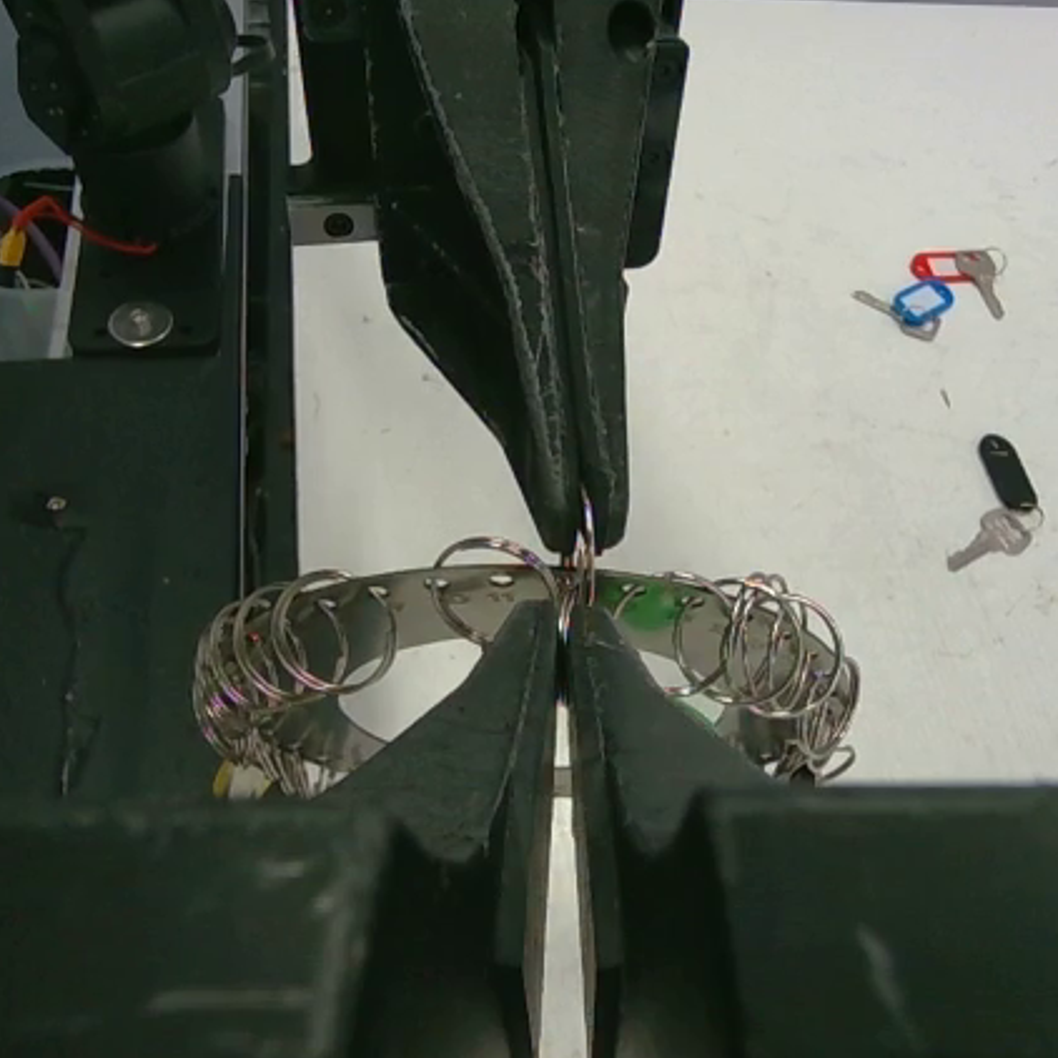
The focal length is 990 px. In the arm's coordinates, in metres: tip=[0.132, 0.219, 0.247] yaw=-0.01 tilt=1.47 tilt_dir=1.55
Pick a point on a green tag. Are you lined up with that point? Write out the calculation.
Green tag: at (648, 607)
Spot straight below the gripper: (474, 946)
Offset right in the image ≈ 0.019 m
Offset up in the image ≈ 0.016 m
Image right, in the arm's axes = (cos(yaw), sin(yaw)) = (cos(-0.01), sin(-0.01)) = (1.000, -0.010)
Image up, in the arm's axes = (-sin(yaw), cos(yaw)) = (0.010, 1.000)
Move = offset right × image right + offset up × image up = 0.019 × (1.000, -0.010) + 0.016 × (0.010, 1.000) = (0.019, 0.016) m
Target = tip + move = (0.132, 0.219) + (0.019, 0.016) = (0.151, 0.235) m
Distance to move = √(0.019² + 0.016²) = 0.025 m
Lined up (within 0.02 m)? 0.025 ≥ 0.02, so no
